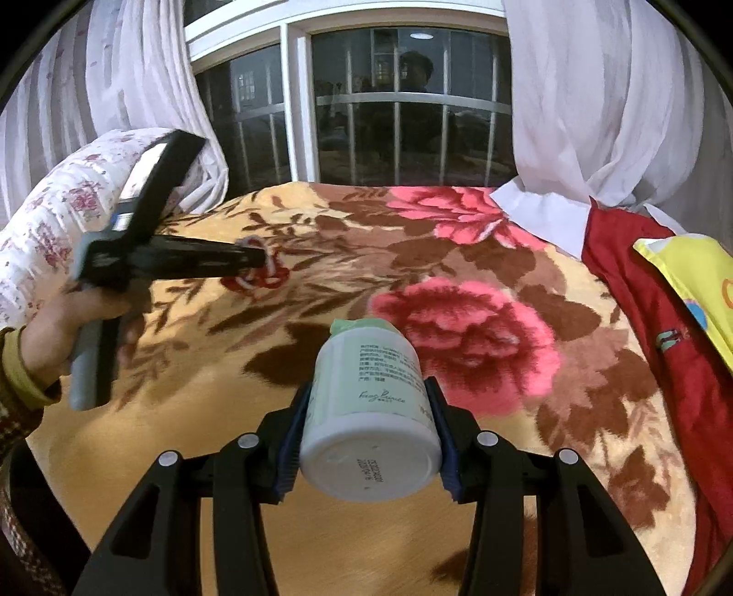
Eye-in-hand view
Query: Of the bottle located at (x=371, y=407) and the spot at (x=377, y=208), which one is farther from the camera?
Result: The spot at (x=377, y=208).
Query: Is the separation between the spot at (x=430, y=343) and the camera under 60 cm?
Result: Yep.
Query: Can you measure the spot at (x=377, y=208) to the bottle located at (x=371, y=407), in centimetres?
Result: 45.5 cm.
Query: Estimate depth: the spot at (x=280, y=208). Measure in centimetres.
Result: 50.6 cm.
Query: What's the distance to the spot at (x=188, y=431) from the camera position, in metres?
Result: 0.187 m.
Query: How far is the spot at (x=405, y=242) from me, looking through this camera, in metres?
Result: 0.401 m.
